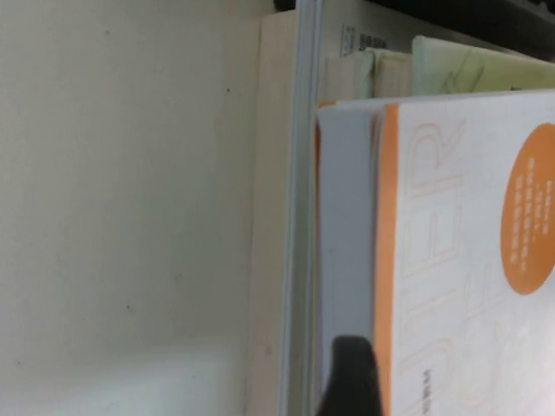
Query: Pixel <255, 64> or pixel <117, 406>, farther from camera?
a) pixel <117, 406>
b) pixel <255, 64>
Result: b
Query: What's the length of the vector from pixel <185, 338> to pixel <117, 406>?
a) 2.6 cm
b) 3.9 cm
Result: b
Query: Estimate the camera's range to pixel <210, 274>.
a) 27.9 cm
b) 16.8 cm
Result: a
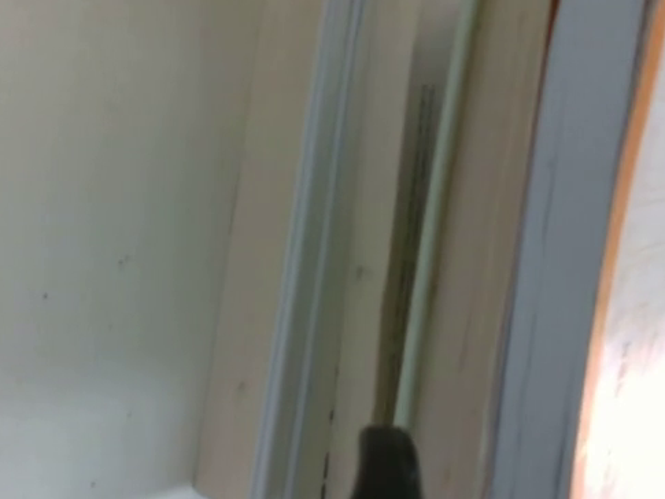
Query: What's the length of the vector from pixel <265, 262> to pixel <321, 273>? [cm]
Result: 2.3 cm
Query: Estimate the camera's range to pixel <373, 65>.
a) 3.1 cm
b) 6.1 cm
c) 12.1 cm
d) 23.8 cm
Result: d
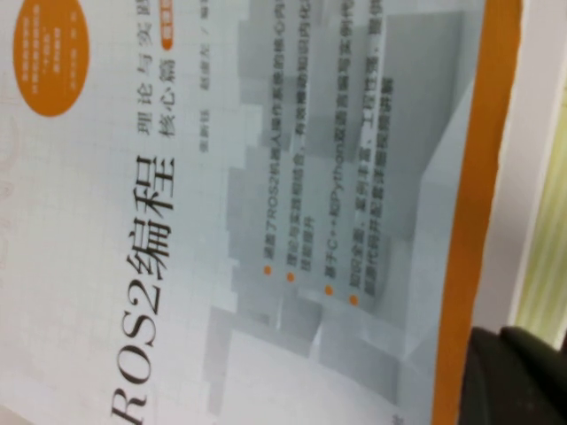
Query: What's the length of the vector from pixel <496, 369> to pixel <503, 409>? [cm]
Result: 1.3 cm
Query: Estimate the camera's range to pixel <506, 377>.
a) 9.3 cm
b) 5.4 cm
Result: a
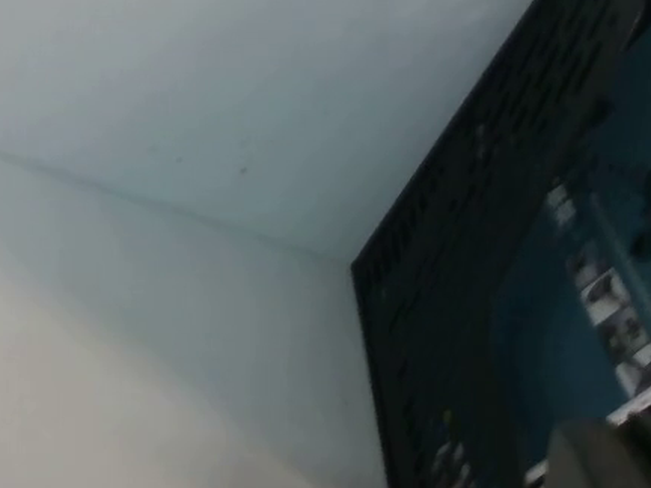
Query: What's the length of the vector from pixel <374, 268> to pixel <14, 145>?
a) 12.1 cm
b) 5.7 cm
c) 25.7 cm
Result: c
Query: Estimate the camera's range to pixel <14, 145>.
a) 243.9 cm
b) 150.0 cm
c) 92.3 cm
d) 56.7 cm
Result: d
